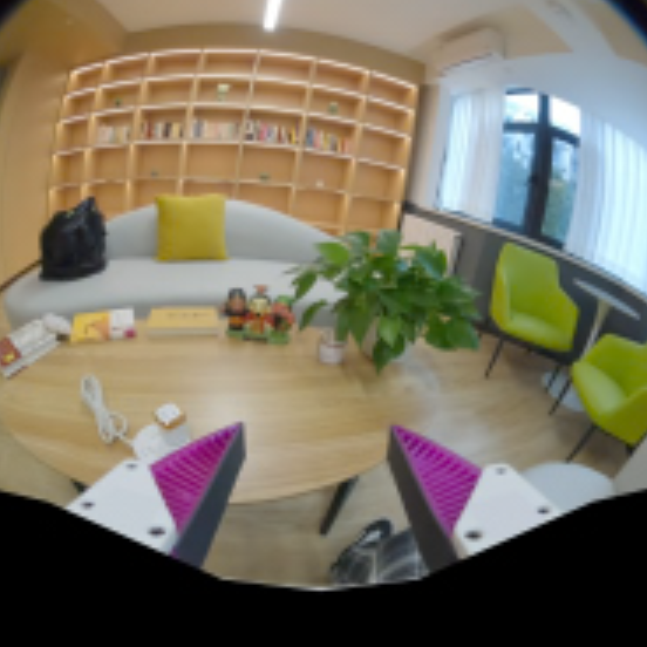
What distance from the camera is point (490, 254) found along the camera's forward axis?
226.6 cm

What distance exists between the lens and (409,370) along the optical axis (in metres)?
0.80

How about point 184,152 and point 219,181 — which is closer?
point 184,152

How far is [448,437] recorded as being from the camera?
1.23 m

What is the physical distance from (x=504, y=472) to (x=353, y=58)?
11.406 feet

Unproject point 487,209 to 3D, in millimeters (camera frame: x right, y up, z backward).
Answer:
(1558, 1069, -2477)

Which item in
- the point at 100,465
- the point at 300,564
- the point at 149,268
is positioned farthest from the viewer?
the point at 149,268

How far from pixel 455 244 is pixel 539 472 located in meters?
2.33

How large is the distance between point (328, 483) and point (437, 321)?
1.388 ft

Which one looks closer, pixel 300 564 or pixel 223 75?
pixel 300 564

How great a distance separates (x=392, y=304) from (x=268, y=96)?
2910 mm

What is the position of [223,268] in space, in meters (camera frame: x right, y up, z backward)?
(-0.497, 0.268, -1.455)

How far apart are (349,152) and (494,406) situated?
2.71 metres

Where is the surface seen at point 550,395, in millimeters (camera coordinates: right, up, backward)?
(1520, -500, -1597)

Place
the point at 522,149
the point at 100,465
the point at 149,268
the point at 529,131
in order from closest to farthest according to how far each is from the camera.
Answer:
1. the point at 100,465
2. the point at 149,268
3. the point at 529,131
4. the point at 522,149

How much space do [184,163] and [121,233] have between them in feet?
4.76

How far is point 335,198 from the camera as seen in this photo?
3.16m

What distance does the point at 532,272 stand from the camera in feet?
5.96

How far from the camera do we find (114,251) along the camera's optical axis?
137.6cm

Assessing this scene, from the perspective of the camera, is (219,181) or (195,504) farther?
(219,181)

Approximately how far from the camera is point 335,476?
46.2 cm

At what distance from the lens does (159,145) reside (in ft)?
7.71

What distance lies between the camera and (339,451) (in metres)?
0.51
